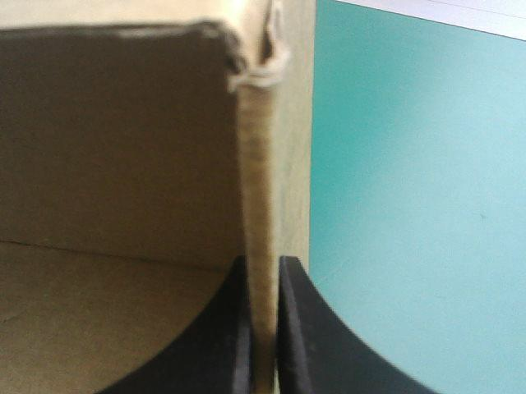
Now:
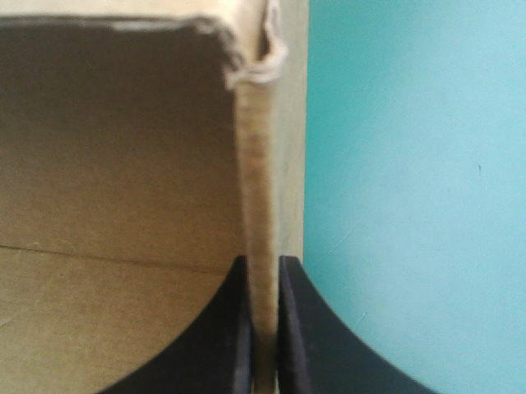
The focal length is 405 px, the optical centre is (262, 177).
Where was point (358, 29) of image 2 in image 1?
[365, 78]
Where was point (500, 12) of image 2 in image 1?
[501, 83]
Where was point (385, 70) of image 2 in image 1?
[388, 116]
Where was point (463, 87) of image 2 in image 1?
[466, 141]
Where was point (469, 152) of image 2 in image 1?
[472, 200]
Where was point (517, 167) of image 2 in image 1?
[521, 220]
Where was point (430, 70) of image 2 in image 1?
[433, 122]
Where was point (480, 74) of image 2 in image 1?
[483, 132]
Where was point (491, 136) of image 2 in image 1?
[495, 188]
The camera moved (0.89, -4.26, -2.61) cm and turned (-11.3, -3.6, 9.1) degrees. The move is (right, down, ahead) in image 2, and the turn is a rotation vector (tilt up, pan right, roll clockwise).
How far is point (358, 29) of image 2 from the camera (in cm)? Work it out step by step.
Same point in image 1: (365, 78)
Lens distortion: small
With the camera's turn undone = (365, 78) rotated by (11.3, 3.6, -9.1) degrees = (376, -34)
Shift in y = -34 - 29 = -63 px
Pixels from centre = -34 - 177 = -211 px
Depth = (focal length * move down - pixels from centre * move ahead) / shift = (405 * (-4.26) - (-211) * (-2.61)) / (-63) = (-1725.3 - 550.71) / (-63) = -2276.01 / (-63) = 36.1 cm
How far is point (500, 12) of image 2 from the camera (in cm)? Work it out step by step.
Same point in image 1: (501, 83)
Lens distortion: small
With the camera's turn undone = (501, 83) rotated by (11.3, 3.6, -9.1) degrees = (531, -57)
Shift in y = -57 - 12 = -69 px
Pixels from centre = -57 - 177 = -234 px
Depth = (focal length * move down - pixels from centre * move ahead) / shift = (405 * (-4.26) - (-234) * (-2.61)) / (-69) = (-1725.3 - 610.74) / (-69) = -2336.04 / (-69) = 33.9 cm
